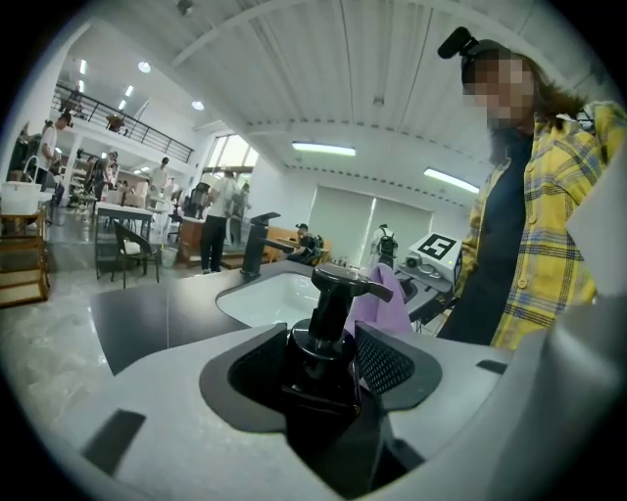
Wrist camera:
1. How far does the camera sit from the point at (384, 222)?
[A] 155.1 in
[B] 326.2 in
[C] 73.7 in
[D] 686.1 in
[A] 155.1 in
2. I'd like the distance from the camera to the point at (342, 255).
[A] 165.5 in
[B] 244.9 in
[A] 165.5 in
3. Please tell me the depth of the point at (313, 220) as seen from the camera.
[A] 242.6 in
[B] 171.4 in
[B] 171.4 in
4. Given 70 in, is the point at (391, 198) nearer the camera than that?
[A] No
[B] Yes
[A] No
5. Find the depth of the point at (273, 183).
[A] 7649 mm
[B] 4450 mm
[B] 4450 mm
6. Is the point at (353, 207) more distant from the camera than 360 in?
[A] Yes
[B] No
[B] No
